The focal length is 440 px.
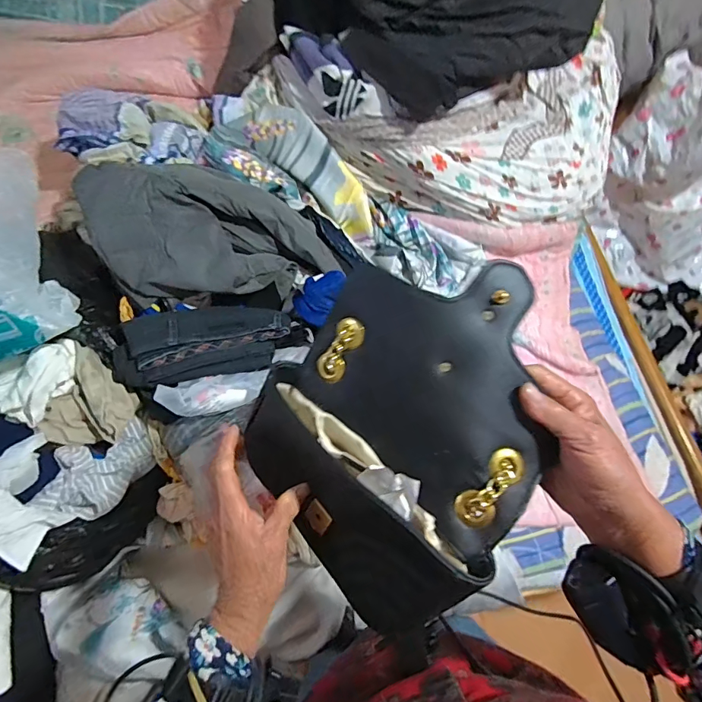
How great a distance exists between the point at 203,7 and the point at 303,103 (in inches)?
24.76

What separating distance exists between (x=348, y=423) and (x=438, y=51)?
0.737m

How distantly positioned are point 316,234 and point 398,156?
0.815ft

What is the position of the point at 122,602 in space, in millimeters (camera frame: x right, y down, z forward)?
(-369, 405, 723)

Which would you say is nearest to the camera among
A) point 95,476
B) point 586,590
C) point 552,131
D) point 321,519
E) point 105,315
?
point 586,590

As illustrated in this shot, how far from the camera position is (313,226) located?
0.846 meters

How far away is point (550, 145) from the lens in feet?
2.907

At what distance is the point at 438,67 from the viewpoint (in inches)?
30.53

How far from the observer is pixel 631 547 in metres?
0.309

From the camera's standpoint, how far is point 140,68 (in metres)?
1.221

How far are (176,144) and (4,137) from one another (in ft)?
2.017

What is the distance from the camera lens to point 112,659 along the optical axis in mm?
707

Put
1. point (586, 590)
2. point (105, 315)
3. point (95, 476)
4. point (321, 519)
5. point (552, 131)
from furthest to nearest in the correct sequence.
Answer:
point (552, 131), point (105, 315), point (95, 476), point (321, 519), point (586, 590)

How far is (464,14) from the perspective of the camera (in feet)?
2.469

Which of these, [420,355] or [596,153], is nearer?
[420,355]

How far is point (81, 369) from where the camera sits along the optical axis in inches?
26.90

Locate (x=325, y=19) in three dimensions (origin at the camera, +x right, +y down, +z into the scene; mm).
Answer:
(-52, -673, 862)

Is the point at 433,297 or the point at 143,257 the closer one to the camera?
the point at 433,297

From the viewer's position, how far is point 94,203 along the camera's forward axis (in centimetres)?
75.9

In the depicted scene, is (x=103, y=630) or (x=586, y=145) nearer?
(x=103, y=630)

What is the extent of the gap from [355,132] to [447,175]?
0.699ft

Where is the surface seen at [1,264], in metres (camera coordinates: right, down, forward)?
(-0.489, -0.122, 0.608)

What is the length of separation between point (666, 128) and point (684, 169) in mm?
125
